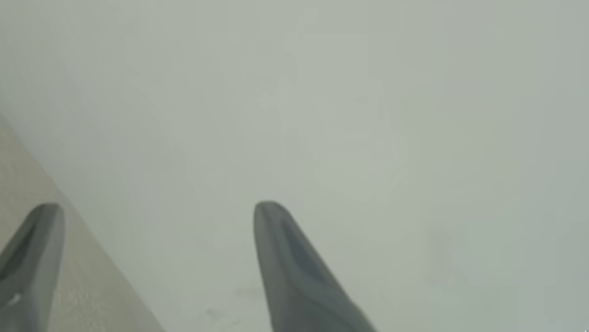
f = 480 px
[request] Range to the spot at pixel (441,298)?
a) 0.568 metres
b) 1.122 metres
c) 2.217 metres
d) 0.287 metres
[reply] b
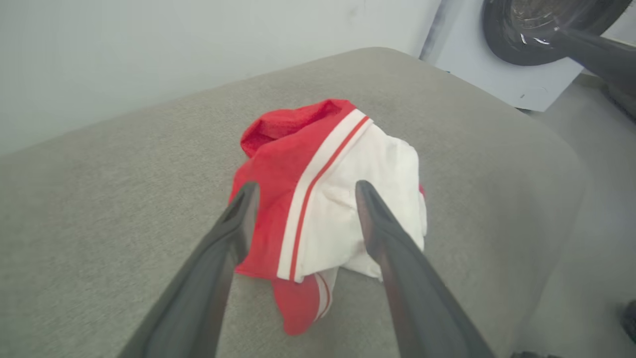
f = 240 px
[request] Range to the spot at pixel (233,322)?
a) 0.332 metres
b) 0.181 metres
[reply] b
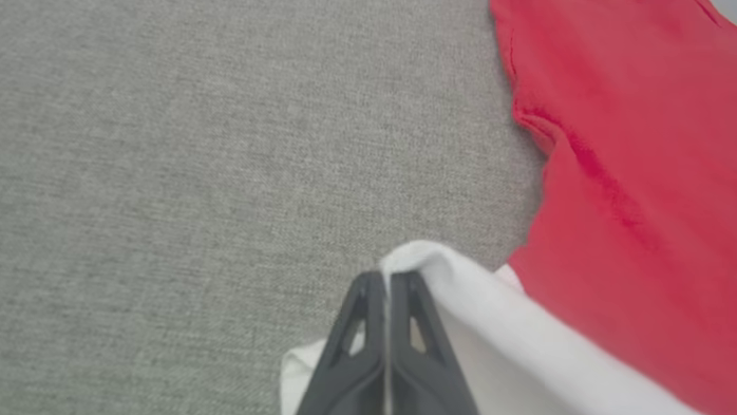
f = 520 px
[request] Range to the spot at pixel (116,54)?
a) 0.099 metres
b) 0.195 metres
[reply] b
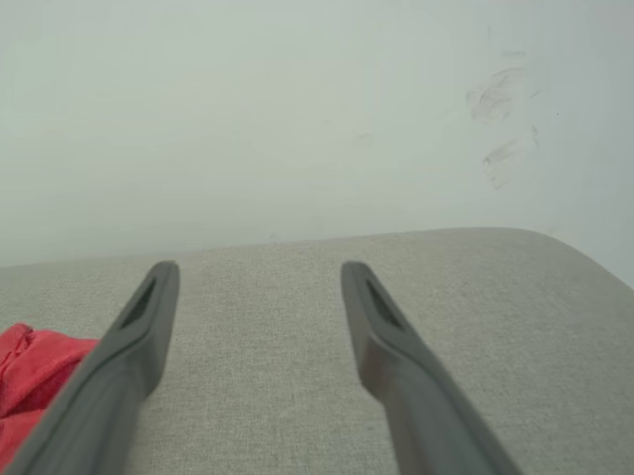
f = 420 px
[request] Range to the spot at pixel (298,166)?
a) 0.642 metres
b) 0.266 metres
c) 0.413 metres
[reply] a
